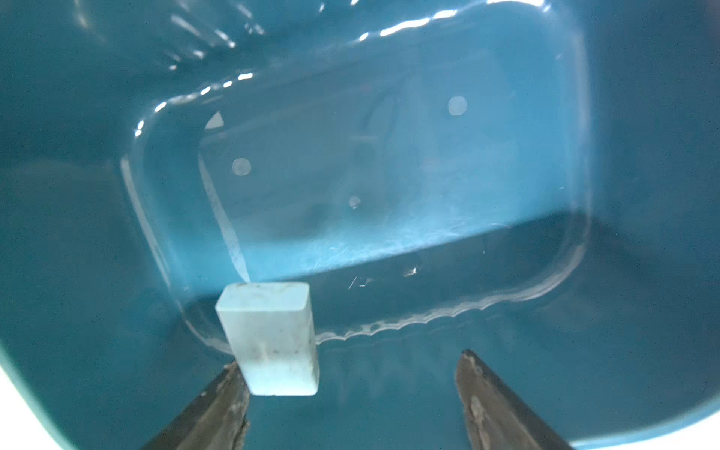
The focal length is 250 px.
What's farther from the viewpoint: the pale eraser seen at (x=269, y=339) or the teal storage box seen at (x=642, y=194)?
Of the pale eraser seen at (x=269, y=339) and the teal storage box seen at (x=642, y=194), the more remote from the camera is the teal storage box.
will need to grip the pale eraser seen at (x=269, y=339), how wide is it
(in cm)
The pale eraser seen at (x=269, y=339) has a width of 2.7 cm.
